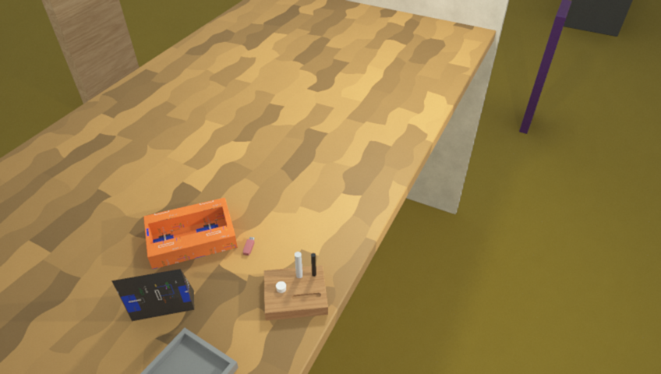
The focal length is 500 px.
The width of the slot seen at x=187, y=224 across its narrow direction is 4.3 centimeters.
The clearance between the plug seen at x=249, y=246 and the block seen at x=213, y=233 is 1.2 centimeters.
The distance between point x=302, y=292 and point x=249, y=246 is 12.5 centimeters.
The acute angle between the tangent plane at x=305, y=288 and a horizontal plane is 0°.
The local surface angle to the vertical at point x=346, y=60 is 90°.
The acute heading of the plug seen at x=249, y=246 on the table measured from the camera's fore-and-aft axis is 10°.
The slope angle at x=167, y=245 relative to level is 0°.
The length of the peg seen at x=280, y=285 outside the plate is 0.8 centimeters.
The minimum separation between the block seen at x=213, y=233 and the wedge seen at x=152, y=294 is 5.1 centimeters.
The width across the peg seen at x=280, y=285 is 1.3 centimeters.
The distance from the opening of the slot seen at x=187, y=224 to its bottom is 2.6 centimeters.
